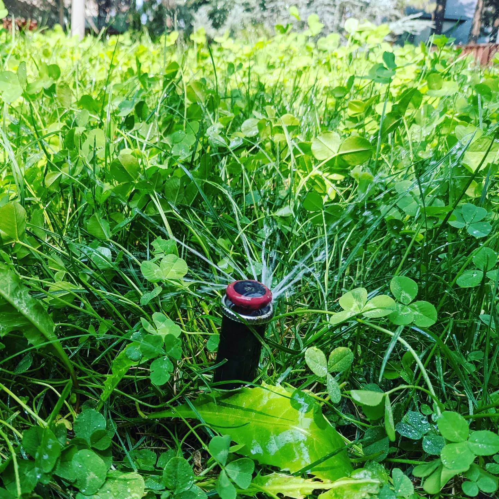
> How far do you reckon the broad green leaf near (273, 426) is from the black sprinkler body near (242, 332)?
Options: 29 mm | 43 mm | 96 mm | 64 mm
43 mm
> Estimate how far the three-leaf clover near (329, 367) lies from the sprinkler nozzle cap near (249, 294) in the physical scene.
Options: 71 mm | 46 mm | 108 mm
46 mm
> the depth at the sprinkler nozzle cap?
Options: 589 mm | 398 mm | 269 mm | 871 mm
269 mm
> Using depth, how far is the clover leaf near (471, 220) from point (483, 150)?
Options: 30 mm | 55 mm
55 mm
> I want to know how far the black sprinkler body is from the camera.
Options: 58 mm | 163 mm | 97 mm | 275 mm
275 mm
